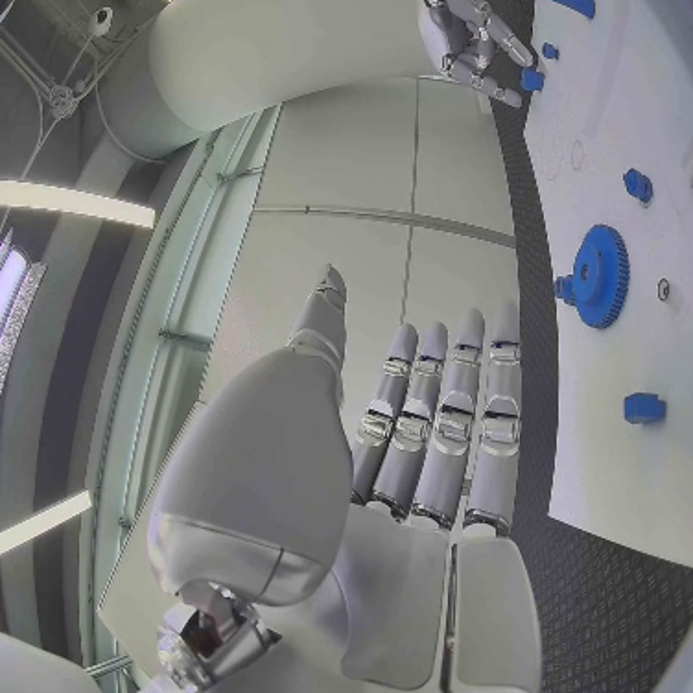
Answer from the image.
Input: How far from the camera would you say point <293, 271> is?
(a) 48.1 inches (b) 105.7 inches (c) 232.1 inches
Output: a
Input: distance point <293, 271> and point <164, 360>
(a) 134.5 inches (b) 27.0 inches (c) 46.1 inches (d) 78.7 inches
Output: c
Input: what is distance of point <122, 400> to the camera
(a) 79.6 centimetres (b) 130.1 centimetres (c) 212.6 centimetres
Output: b
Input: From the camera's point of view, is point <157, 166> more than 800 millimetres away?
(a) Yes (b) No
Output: a
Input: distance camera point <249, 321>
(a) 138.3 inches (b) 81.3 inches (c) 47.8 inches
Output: c
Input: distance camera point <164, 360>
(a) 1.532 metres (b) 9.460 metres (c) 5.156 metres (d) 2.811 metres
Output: a
